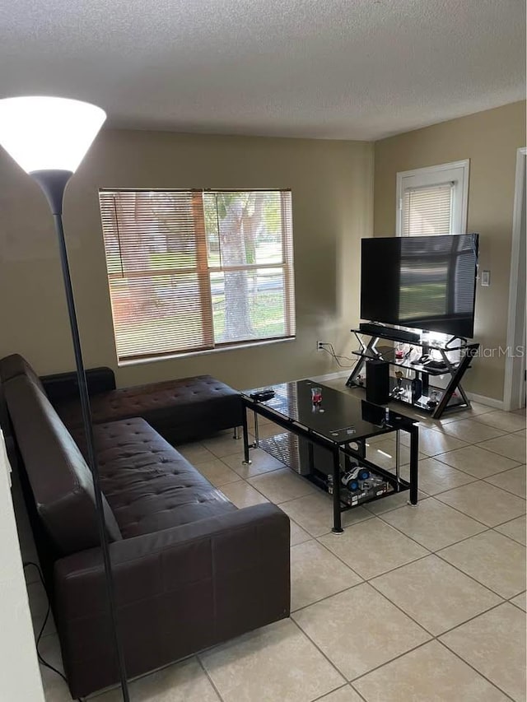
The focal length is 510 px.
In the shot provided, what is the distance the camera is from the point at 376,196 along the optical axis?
5.32m

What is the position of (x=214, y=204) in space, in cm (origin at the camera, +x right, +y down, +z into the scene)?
(-44, -132, 460)

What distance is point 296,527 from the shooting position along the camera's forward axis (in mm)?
2775

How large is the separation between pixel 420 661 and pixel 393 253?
3.49 metres

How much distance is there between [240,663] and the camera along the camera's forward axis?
6.26 feet

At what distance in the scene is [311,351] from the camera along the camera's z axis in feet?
17.5

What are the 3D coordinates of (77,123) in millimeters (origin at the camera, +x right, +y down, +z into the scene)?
(-467, -572, 1289)

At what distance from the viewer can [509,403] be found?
14.1 ft

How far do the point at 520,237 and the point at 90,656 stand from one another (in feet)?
13.0

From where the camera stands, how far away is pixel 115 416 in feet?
11.7

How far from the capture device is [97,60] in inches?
100

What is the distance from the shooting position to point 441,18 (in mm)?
2266

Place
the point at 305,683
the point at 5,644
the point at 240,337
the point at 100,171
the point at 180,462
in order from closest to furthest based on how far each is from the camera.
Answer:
1. the point at 5,644
2. the point at 305,683
3. the point at 180,462
4. the point at 100,171
5. the point at 240,337

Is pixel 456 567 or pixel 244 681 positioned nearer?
pixel 244 681

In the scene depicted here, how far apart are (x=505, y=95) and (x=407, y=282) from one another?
5.20 feet

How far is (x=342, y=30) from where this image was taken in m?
2.34

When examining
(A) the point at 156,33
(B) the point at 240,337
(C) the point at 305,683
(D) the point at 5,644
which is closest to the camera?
(D) the point at 5,644

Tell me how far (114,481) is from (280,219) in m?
3.20

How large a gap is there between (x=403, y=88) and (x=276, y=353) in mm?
2633

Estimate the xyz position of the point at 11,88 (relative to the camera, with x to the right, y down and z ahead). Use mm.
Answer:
(-1439, -1497, 2920)

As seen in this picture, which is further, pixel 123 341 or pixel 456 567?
pixel 123 341

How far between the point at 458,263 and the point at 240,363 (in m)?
2.15

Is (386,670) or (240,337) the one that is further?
(240,337)
